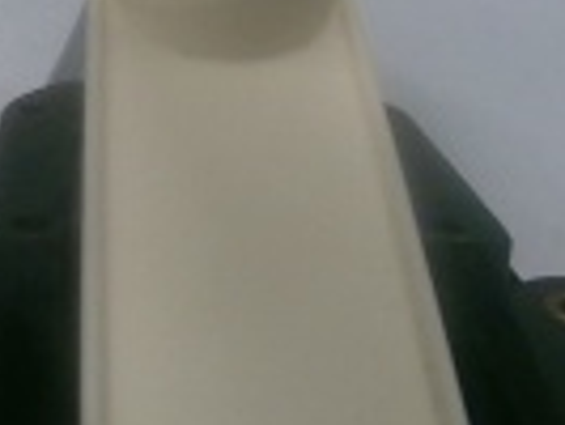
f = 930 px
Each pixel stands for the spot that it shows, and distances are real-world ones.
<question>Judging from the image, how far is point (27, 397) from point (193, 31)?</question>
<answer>0.040 m.</answer>
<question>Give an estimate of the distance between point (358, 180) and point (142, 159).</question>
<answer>0.020 m.</answer>
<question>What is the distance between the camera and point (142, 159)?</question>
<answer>0.086 m.</answer>
